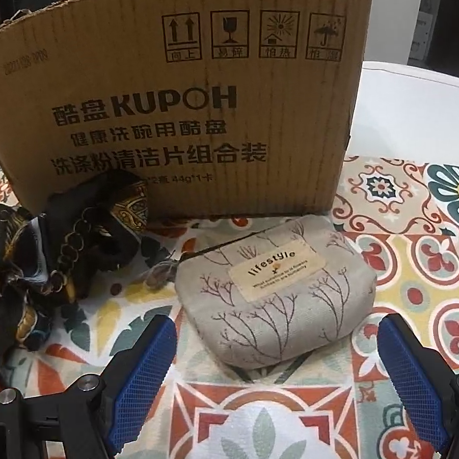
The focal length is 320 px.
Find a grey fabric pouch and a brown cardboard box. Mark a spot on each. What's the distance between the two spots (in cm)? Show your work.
Grey fabric pouch: pixel (281, 292), depth ≈ 15.3 cm
Brown cardboard box: pixel (216, 85), depth ≈ 13.5 cm
Difference across the image ≈ 10.3 cm
Depth difference = 15.3 - 13.5 = 1.8 cm
Straight-line distance = √(difference across the image² + depth difference²) = √(10.3² + 1.8²) = 10.5 cm
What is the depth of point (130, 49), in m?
0.114
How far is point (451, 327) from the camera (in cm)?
16.2
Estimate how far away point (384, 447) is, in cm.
11.9
